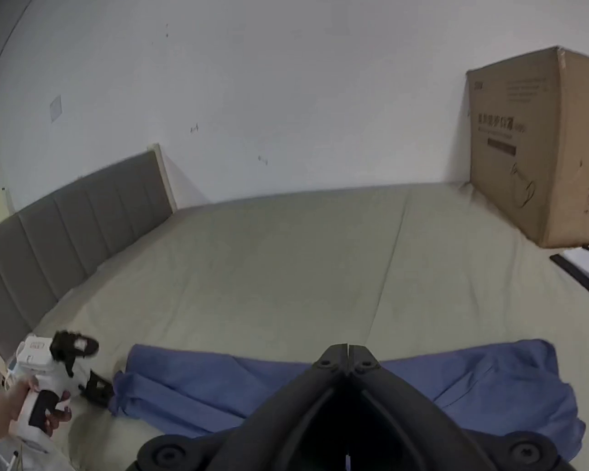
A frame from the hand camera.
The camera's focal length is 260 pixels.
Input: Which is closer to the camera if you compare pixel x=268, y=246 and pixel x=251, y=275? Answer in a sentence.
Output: Pixel x=251, y=275 is the nearer one.
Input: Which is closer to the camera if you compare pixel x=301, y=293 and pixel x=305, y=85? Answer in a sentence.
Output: Pixel x=301, y=293 is the nearer one.
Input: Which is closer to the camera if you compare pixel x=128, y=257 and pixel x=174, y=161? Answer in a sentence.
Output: Pixel x=128, y=257 is the nearer one.
